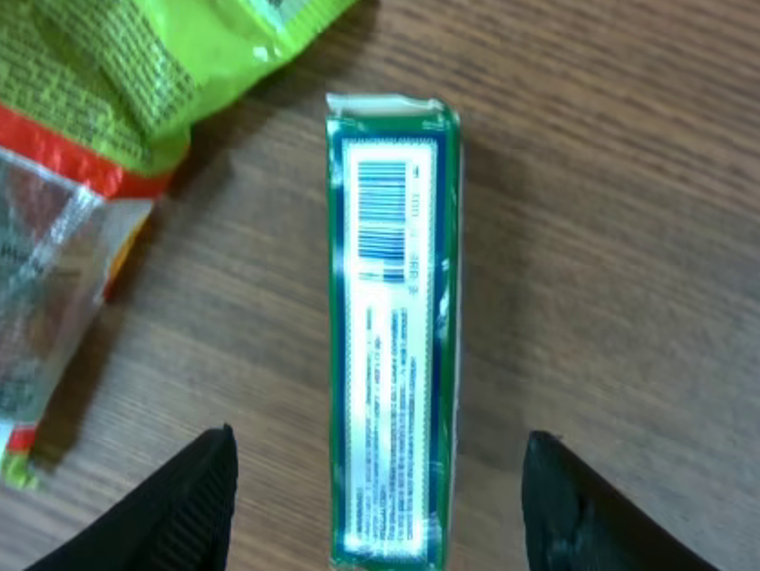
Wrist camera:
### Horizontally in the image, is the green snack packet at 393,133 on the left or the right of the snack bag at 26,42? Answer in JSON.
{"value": "right"}

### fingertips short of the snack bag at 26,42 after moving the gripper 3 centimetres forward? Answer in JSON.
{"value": true}

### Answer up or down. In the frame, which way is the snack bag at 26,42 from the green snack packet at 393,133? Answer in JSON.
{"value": "up"}

